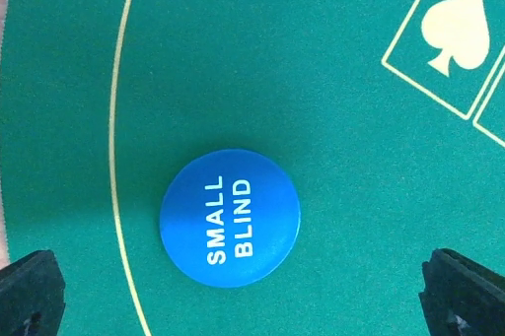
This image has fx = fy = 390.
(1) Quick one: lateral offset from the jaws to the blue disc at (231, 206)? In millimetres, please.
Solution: left by 3 mm
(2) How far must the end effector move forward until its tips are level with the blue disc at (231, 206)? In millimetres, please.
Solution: around 38 mm
